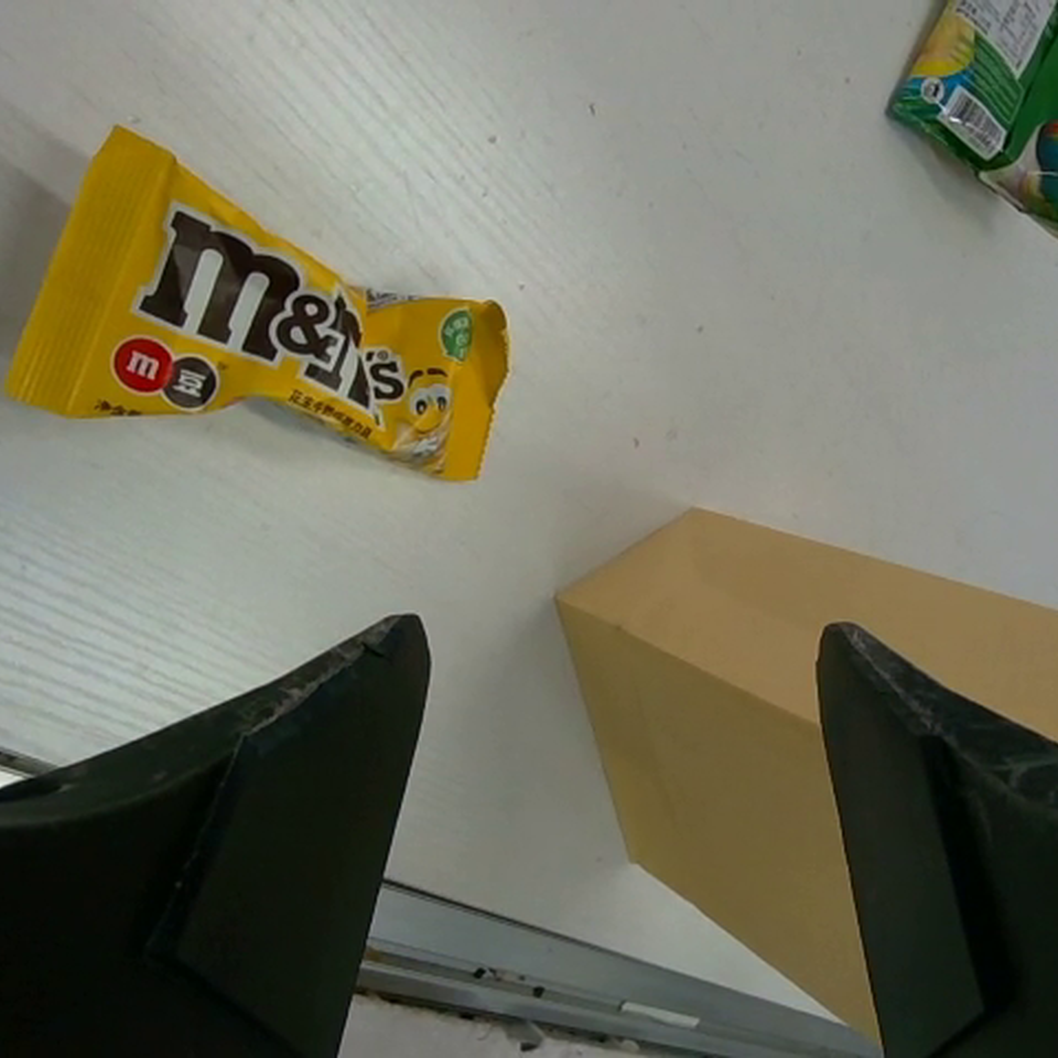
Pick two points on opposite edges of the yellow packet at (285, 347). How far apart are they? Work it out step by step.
Physical span ≈ 12.6 cm
Edges: (54, 258), (488, 425)
Span in pixels = √((488 − 54)² + (425 − 258)²) = 465 px
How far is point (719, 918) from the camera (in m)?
0.36
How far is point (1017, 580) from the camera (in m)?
0.62
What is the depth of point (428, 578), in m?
0.30
